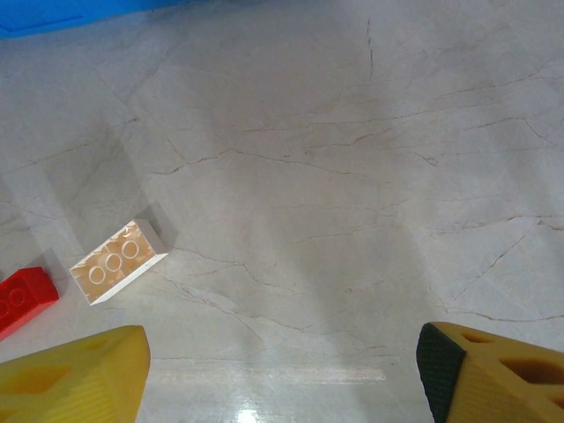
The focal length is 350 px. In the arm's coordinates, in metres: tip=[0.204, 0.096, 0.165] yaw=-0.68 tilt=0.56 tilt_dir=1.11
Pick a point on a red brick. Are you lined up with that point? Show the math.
Red brick: at (22, 300)
Where the gripper would land: (311, 280)
Offset right in the picture ~ -0.217 m
Offset up in the picture ~ -0.015 m
Picture right, in the arm's axes = (cos(yaw), sin(yaw)) = (cos(-0.68), sin(-0.68)) = (0.778, -0.629)
Picture up, in the arm's axes = (-sin(yaw), cos(yaw)) = (0.629, 0.778)
Move = offset right * picture right + offset up * picture up = -0.217 * (0.778, -0.629) + (-0.015) * (0.629, 0.778) = (-0.178, 0.125) m
New position = tip + move = (0.204, 0.096) + (-0.178, 0.125) = (0.026, 0.221) m
Distance to move = sqrt((-0.178)**2 + 0.125**2) = 0.218 m
Lined up (within 0.02 m)? 0.218 >= 0.02, so no
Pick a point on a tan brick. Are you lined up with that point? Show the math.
Tan brick: at (118, 261)
Where the gripper would land: (311, 280)
Offset right in the picture ~ -0.137 m
Offset up in the picture ~ 0.015 m
Picture right, in the arm's axes = (cos(yaw), sin(yaw)) = (cos(-0.68), sin(-0.68)) = (0.778, -0.629)
Picture up, in the arm's axes = (-sin(yaw), cos(yaw)) = (0.629, 0.778)
Move = offset right * picture right + offset up * picture up = -0.137 * (0.778, -0.629) + 0.015 * (0.629, 0.778) = (-0.097, 0.098) m
New position = tip + move = (0.204, 0.096) + (-0.097, 0.098) = (0.107, 0.194) m
Distance to move = sqrt((-0.097)**2 + 0.098**2) = 0.138 m
Lined up (within 0.02 m)? 0.138 >= 0.02, so no
